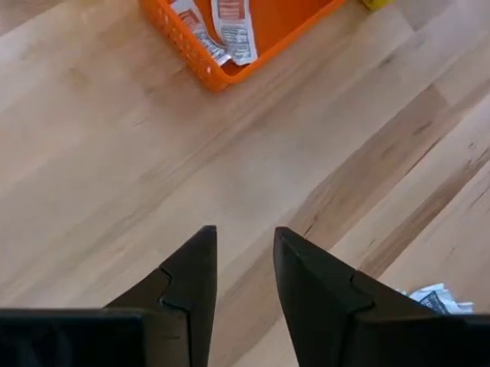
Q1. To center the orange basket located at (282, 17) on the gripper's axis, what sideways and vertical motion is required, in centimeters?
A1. right by 4.5 / up by 9.5

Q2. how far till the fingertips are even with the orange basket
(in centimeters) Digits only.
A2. 21.1

